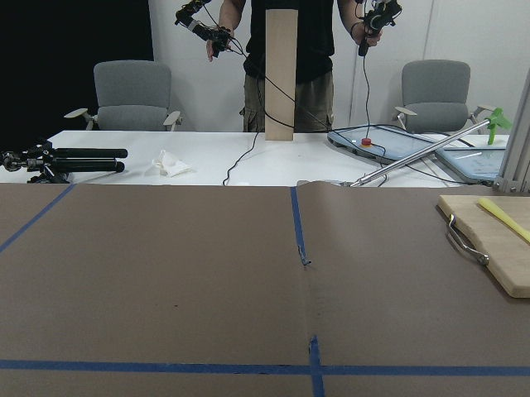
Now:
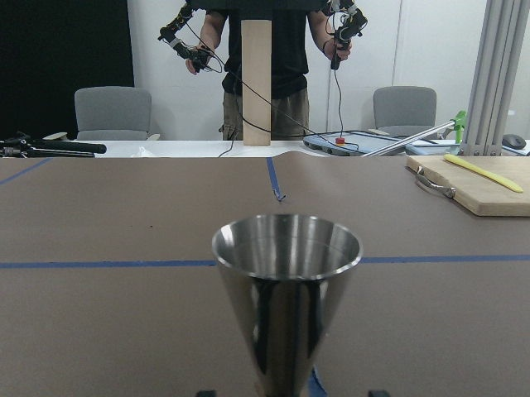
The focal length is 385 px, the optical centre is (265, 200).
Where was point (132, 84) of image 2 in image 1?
[151, 56]
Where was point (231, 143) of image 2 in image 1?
[253, 138]
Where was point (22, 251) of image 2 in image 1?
[52, 343]
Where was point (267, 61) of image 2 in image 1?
[292, 54]
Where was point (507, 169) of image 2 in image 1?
out of view
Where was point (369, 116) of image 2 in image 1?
[397, 91]
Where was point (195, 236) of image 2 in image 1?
[220, 322]
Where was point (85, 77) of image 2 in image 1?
[104, 50]
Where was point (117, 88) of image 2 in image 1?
[136, 62]
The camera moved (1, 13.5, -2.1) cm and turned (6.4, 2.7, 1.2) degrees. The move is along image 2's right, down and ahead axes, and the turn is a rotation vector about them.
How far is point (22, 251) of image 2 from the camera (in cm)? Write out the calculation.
In image 1: (52, 343)
Lens distortion: small
With the camera's turn undone = (52, 343) rotated by (-6.4, -2.7, -1.2) degrees = (20, 404)
Shift in y = 404 - 251 = 153 px
Pixels from centre = 404 - 200 = 204 px
Depth = (focal length * move down - pixels from centre * move ahead) / shift = (385 * 13.5 - 204 * (-2.1)) / 153 = (5197.5 - (-428.4)) / 153 = 5625.9 / 153 = 36.8 cm
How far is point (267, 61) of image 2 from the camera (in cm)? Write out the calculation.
In image 1: (292, 54)
Lens distortion: small
With the camera's turn undone = (292, 54) rotated by (-6.4, -2.7, -1.2) degrees = (271, 101)
Shift in y = 101 - 61 = 40 px
Pixels from centre = 101 - 200 = -99 px
Depth = (focal length * move down - pixels from centre * move ahead) / shift = (385 * 13.5 - (-99) * (-2.1)) / 40 = (5197.5 - 207.9) / 40 = 4989.6 / 40 = 124.7 cm
